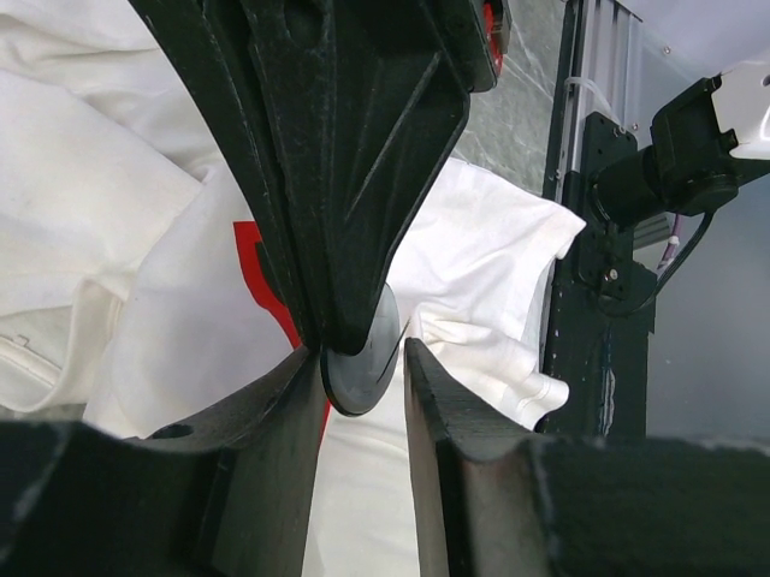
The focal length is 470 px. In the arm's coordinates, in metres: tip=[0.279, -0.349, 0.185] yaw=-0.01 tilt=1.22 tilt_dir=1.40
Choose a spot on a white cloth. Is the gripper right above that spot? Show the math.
White cloth: at (483, 243)
Where the gripper would land: (267, 391)
Offset right in the image ≈ 0.164 m
Offset up in the image ≈ 0.129 m
Image right, in the arm's axes = (cos(yaw), sin(yaw)) = (cos(-0.01), sin(-0.01)) = (1.000, -0.010)
Image up, in the arm's axes = (-sin(yaw), cos(yaw)) = (0.010, 1.000)
Move = offset right × image right + offset up × image up = 0.164 × (1.000, -0.010) + 0.129 × (0.010, 1.000) = (0.165, 0.127) m
New position = tip + move = (0.279, -0.349) + (0.165, 0.127) = (0.444, -0.222) m
Distance to move = √(0.165² + 0.127²) = 0.208 m
Lined up (within 0.02 m)? 0.208 ≥ 0.02, so no
